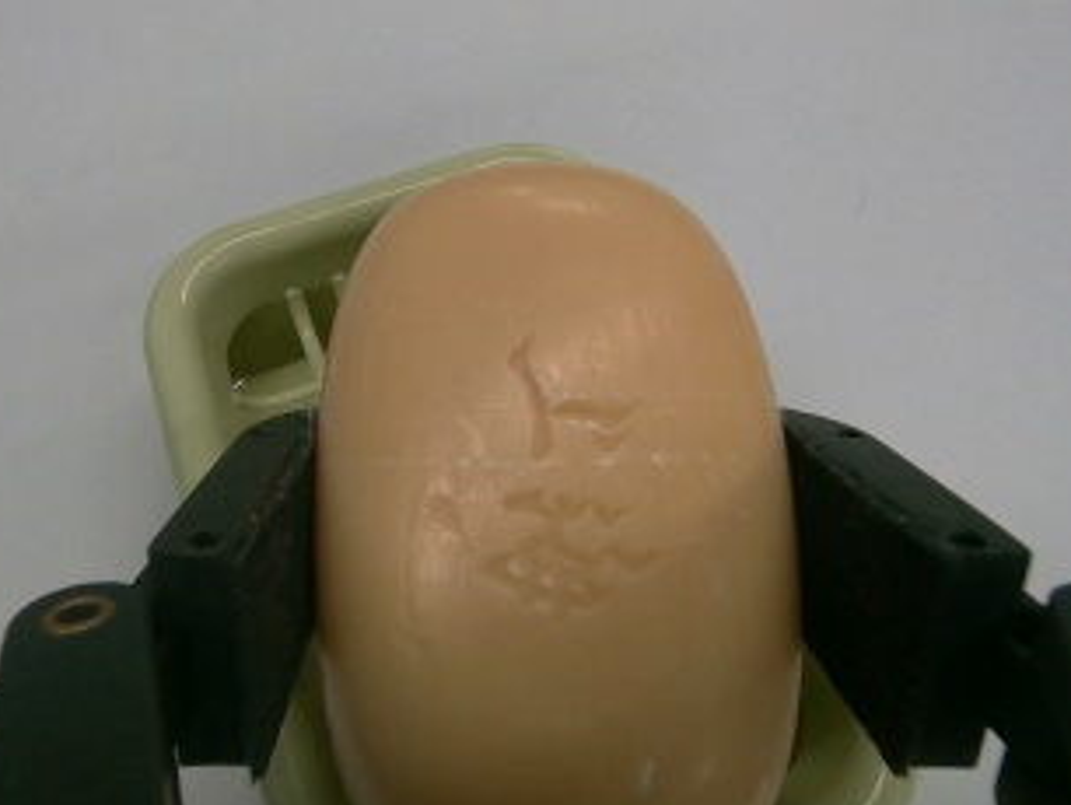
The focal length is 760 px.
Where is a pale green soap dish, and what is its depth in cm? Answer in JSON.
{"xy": [246, 295], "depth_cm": 12.9}
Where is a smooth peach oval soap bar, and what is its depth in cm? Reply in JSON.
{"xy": [554, 530], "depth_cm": 7.3}
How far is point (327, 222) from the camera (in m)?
0.128
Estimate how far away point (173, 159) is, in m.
0.171
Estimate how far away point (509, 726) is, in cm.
7.0
